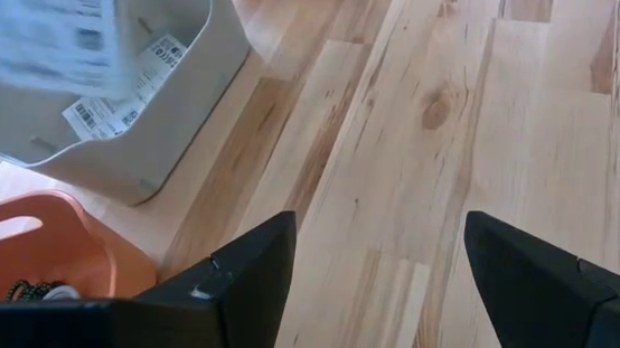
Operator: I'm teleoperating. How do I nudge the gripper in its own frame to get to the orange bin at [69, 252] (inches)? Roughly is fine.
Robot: Measured from the fingertips in the end effector's frame, the orange bin at [69, 252] lies 8 in left, 3 in down and 4 in forward.
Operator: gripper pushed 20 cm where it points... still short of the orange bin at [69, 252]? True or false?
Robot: false
